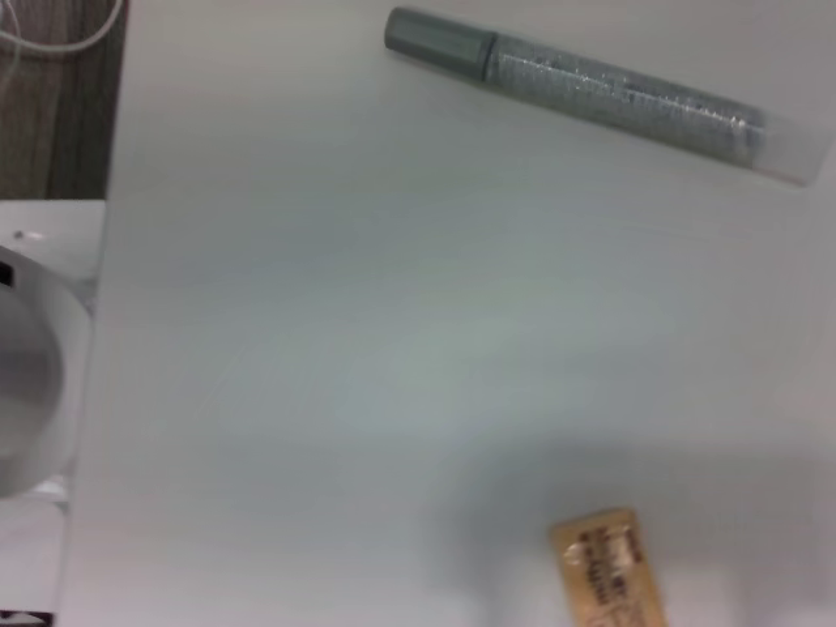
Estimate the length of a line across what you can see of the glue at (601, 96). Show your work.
Physical size ≈ 1.6 cm
Edges: (594, 122), (611, 65)
Size in the image = √((611 - 594)² + (122 - 65)²) = 59 px
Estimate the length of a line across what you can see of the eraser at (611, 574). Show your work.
Physical size ≈ 2.2 cm
Edges: (566, 587), (648, 564)
Size in the image = √((648 - 566)² + (587 - 564)²) = 85 px
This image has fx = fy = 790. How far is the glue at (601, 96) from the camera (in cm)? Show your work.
Distance from the camera = focal length · physical size / size in the image = 790 · 1.6 / 59 = 21.4 cm
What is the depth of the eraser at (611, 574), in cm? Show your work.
Distance from the camera = focal length · physical size / size in the image = 790 · 2.2 / 85 = 20.4 cm
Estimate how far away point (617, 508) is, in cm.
21.2
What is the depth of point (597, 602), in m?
0.199
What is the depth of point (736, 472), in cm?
21.2
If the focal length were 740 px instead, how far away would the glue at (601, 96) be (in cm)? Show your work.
Distance from the camera = focal length · physical size / size in the image = 740 · 1.6 / 59 = 20.1 cm
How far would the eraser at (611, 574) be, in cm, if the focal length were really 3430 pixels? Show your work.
Distance from the camera = focal length · physical size / size in the image = 3430 · 2.2 / 85 = 88.8 cm
